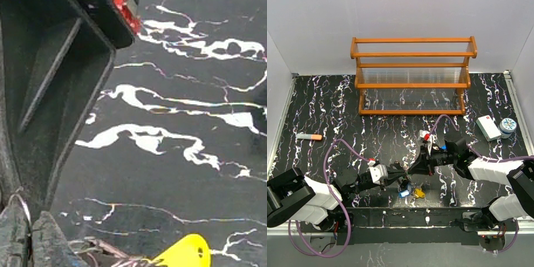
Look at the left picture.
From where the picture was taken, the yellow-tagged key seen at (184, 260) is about 24.8 centimetres away.
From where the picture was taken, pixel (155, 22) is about 42.5 centimetres away.
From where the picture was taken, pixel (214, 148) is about 32.7 centimetres away.
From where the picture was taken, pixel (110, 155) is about 32.0 centimetres away.
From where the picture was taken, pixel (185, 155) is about 32.2 centimetres away.
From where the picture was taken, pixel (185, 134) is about 33.5 centimetres away.
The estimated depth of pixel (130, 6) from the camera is 19.2 centimetres.
